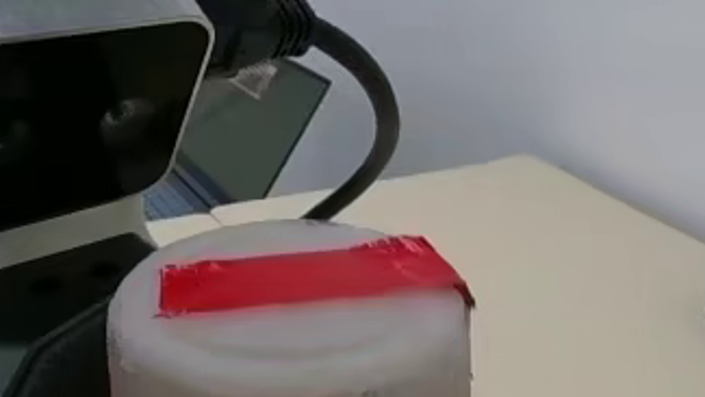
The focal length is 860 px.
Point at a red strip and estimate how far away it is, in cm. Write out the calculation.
Location: (389, 265)
Endpoints: (162, 281), (455, 270)
Size in the image = sqrt((455 - 162)^2 + (281 - 270)^2) = 293 px
Real size: about 3.3 cm
Depth = focal length * real size / size in the image = 860 * 3.3 / 293 = 9.7 cm
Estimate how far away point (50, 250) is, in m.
0.145
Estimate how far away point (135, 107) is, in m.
0.127
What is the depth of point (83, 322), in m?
0.087
